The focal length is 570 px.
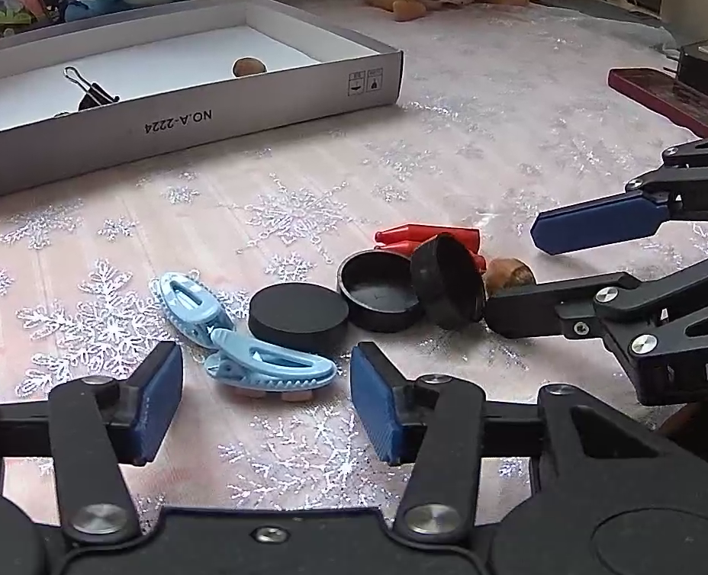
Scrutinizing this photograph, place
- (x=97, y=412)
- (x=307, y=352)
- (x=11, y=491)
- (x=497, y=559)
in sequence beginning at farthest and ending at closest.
1. (x=307, y=352)
2. (x=11, y=491)
3. (x=97, y=412)
4. (x=497, y=559)

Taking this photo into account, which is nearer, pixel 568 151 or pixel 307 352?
pixel 307 352

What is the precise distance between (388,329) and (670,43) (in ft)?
1.965

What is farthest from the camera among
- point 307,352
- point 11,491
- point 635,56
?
point 635,56

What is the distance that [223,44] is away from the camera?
17.25 inches

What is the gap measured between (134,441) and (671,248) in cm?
25.5

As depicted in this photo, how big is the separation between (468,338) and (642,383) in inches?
2.92

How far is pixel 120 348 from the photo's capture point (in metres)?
0.180

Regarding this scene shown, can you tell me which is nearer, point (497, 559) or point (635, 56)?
point (497, 559)

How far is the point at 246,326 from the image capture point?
0.636 ft

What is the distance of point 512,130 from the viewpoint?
34.1cm

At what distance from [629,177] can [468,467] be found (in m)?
0.285

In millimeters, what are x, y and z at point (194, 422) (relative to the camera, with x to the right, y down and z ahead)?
(-46, 41, 161)

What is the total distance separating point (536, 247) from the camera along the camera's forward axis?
0.810ft

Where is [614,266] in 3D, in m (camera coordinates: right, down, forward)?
(0.118, -0.006, 0.239)

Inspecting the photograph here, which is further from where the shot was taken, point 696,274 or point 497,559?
point 696,274

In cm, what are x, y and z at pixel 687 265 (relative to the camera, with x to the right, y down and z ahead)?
(16.3, -0.6, 24.2)

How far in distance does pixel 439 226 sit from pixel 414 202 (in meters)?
0.035

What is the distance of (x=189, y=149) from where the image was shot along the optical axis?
0.289 meters

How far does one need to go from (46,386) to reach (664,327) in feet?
0.603

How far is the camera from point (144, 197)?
25.1 centimetres

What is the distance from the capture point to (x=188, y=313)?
0.178 m

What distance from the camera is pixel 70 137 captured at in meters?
0.245
